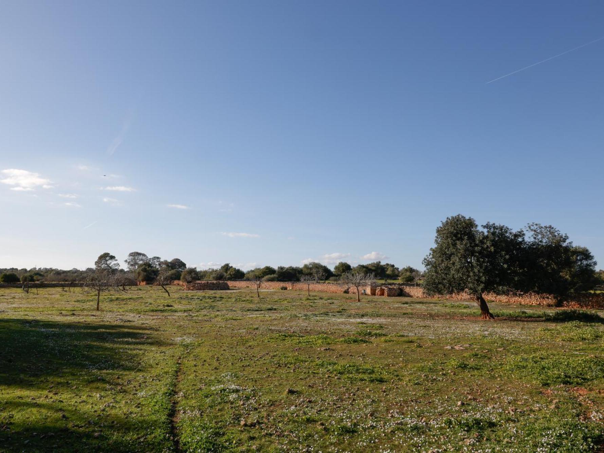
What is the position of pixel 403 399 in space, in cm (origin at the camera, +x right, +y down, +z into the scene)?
(394, 676, 1418)

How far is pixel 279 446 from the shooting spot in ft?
34.9

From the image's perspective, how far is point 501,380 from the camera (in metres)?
16.5

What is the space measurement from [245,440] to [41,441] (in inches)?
249

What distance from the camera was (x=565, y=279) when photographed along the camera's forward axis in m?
45.3

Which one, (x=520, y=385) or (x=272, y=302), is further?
(x=272, y=302)

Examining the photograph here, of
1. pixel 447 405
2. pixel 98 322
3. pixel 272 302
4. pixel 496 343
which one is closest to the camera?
pixel 447 405

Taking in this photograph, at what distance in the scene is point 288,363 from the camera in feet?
66.6

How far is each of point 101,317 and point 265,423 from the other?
36.5 metres

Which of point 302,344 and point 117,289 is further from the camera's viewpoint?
point 117,289

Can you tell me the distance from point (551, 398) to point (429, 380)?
4.57 metres

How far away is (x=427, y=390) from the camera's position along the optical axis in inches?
600

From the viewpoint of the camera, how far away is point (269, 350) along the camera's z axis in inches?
942

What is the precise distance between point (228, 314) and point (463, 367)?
33702 millimetres

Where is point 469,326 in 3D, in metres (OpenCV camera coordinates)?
(15.58, 9.43, 34.29)

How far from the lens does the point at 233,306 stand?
186 feet

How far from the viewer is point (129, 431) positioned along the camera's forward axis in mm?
11699

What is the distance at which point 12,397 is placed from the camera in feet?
46.7

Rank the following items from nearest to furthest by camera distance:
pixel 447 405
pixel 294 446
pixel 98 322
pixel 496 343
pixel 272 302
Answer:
pixel 294 446
pixel 447 405
pixel 496 343
pixel 98 322
pixel 272 302

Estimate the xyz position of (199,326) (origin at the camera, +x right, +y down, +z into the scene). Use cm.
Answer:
(-1008, 987, 3505)

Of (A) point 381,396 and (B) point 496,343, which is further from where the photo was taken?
(B) point 496,343

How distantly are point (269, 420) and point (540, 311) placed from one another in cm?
4986

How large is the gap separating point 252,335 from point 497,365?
58.4ft
